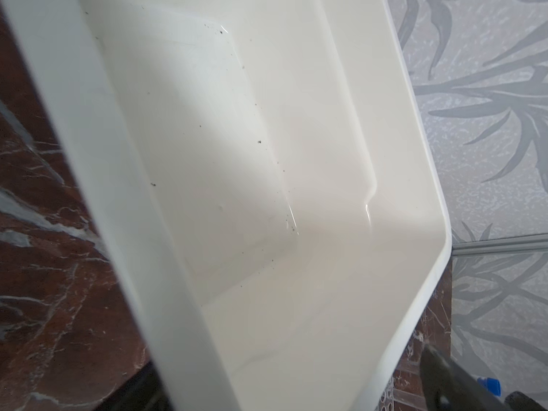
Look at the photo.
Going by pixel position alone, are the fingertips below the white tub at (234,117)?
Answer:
Yes.
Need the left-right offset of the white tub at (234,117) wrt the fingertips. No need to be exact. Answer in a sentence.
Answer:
The left-right offset of the white tub with respect to the end effector is 73 millimeters left.
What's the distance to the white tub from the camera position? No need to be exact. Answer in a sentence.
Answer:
The white tub has a depth from the camera of 287 millimeters.
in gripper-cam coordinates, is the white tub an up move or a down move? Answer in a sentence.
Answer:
To face the white tub head-on, the arm should shift in its camera frame up.
